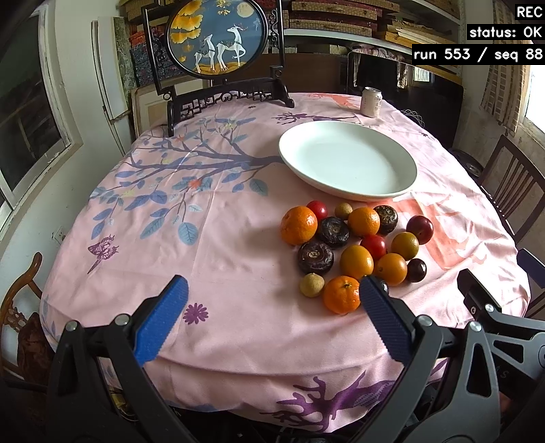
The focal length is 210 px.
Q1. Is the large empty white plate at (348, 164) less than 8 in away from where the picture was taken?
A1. no

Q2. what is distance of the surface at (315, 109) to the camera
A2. 22.4 in or so.

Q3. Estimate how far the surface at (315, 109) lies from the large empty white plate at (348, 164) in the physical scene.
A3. 12.6 in

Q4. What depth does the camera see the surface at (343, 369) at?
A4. 5.2 in or so.

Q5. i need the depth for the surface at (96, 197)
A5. That's 12.8 in.

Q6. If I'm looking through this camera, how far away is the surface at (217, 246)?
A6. The depth is 9.8 in.

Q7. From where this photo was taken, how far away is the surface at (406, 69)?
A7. The surface at (406, 69) sits about 68.9 in away.

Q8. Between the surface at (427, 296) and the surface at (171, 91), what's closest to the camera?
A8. Going with the surface at (427, 296).

